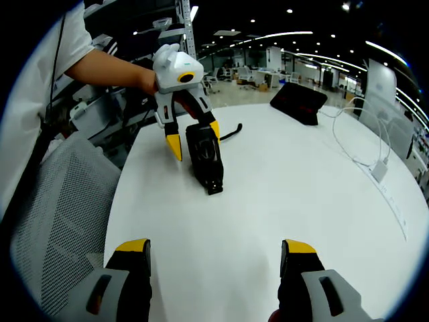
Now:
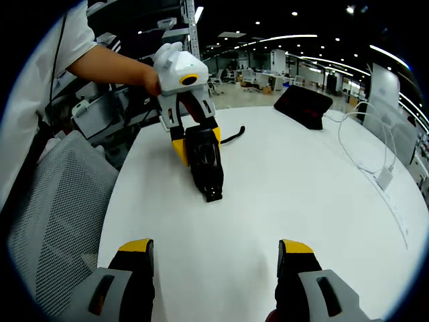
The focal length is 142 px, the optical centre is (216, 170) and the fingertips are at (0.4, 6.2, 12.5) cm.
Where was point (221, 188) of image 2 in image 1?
[222, 181]
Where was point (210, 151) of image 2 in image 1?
[210, 147]
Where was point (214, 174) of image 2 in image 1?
[214, 168]
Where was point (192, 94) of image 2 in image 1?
[188, 92]
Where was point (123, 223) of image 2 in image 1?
[127, 220]
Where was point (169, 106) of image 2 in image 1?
[165, 104]
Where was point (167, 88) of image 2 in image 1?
[165, 85]
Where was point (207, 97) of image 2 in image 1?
[203, 94]
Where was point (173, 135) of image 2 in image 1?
[167, 131]
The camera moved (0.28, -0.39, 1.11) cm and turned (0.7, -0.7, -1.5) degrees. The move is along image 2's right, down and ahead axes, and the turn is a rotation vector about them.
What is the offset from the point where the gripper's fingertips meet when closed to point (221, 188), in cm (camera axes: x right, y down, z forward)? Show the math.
Same point in image 1: (222, 181)
Lens distortion: small
With the camera's turn undone = (222, 181) rotated by (-0.7, 0.7, 1.5) degrees = (223, 183)
Disparity in y = 183 − 188 = -5 px, too small to triangulate
Depth ≈ 21.0 cm
Right of the camera = (x − centre x) × depth ÷ focal length = (221 − 216) × 21.0 ÷ 142 = 0.7 cm
Down from the camera = (y − centre y) × depth ÷ focal length = (188 − 170) × 21.0 ÷ 142 = 2.7 cm
Offset = (right, down, depth) − fingertips = (0.7, 2.7, 21.0) − (0.4, 6.2, 12.5) = (0.3, -3.5, 8.5) cm
Would closing now pinch that exact spot? no
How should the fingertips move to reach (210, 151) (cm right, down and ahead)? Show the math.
Same point in image 1: (210, 147)
Lens distortion: small
With the camera's turn undone = (210, 147) rotated by (-0.7, 0.7, 1.5) degrees = (212, 149)
Disparity in x = 212 − 210 = 2 px, too small to triangulate
Depth ≈ 19.2 cm
Right of the camera = (x − centre x) × depth ÷ focal length = (210 − 216) × 19.2 ÷ 142 = -0.8 cm
Down from the camera = (y − centre y) × depth ÷ focal length = (151 − 170) × 19.2 ÷ 142 = -2.6 cm
Offset = (right, down, depth) − fingertips = (-0.8, -2.6, 19.2) − (0.4, 6.2, 12.5) = (-1.2, -8.8, 6.7) cm
Would closing now pinch that exact spot? no
